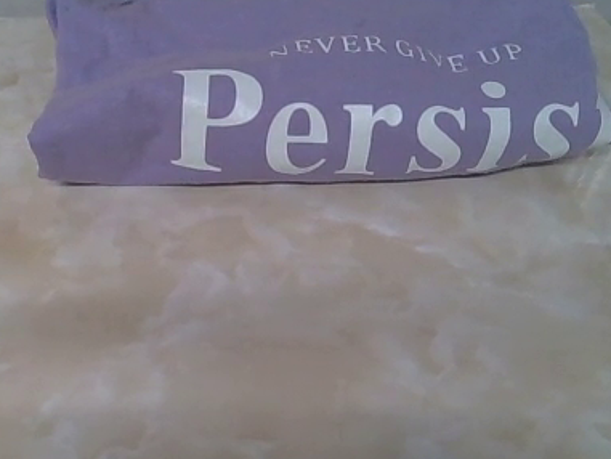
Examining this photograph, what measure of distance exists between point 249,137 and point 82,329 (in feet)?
0.336

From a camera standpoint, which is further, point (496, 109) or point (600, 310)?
point (496, 109)

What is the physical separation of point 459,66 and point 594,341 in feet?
0.421

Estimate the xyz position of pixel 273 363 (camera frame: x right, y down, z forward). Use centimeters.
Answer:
(-1.1, 4.7, 21.7)

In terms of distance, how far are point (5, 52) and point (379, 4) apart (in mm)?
221

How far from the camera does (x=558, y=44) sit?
0.303 meters

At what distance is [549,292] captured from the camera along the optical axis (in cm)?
25.3

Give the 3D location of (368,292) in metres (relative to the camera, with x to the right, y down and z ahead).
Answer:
(0.023, 0.025, 0.246)

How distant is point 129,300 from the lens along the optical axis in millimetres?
233

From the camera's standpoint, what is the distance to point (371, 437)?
0.198 meters

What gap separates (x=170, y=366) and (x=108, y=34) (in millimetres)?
177

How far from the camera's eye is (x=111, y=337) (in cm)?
21.9

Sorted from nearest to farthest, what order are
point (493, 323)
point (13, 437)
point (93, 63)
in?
point (13, 437) < point (493, 323) < point (93, 63)

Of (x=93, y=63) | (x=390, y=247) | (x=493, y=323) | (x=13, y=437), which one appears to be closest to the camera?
(x=13, y=437)

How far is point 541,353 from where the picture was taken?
23.0 cm

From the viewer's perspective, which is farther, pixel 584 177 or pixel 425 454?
pixel 584 177

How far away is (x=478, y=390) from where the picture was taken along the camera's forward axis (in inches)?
8.50

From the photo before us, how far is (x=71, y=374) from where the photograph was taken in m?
0.205

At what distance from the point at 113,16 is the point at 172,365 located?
19.1 cm

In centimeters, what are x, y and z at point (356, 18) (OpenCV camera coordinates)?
(2.2, -9.5, 30.0)

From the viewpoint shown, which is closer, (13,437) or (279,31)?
(13,437)

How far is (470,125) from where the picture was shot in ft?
0.910

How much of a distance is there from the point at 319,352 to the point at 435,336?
0.141ft
